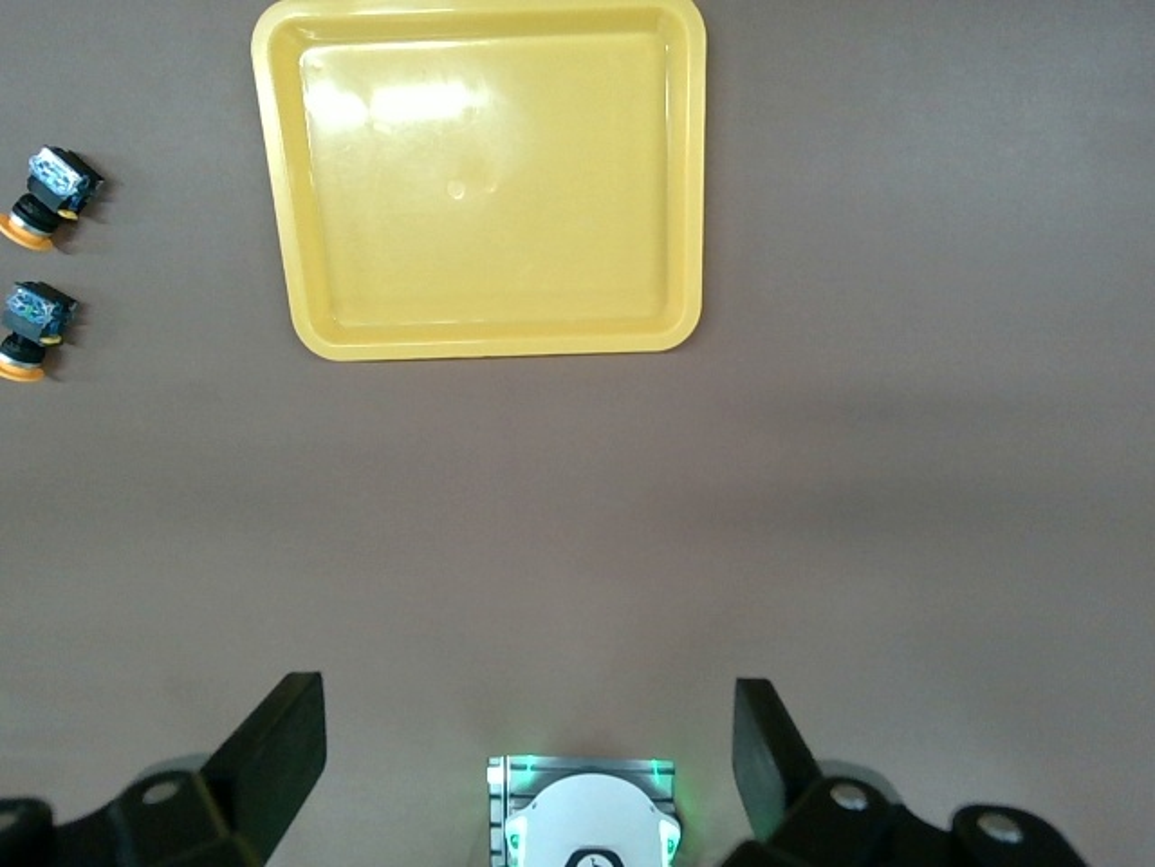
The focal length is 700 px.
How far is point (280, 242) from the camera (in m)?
0.552
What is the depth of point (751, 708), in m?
0.132
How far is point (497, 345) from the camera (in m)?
0.576
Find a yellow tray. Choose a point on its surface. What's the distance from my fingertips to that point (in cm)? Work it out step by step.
Where the fingertips would meet: pixel (536, 690), depth ≈ 16.4 cm
Yellow tray: pixel (488, 161), depth ≈ 55.9 cm
Ahead = object depth - fingertip depth = 55.9 - 16.4 = 39.5 cm
Right of the fingertips ≈ -6.5 cm
Down from the fingertips ≈ -28.0 cm
Straight-line distance = sqrt(ahead^2 + right^2 + down^2) = sqrt(39.5^2 + (-6.5)^2 + (-28.0)^2) = 48.9 cm
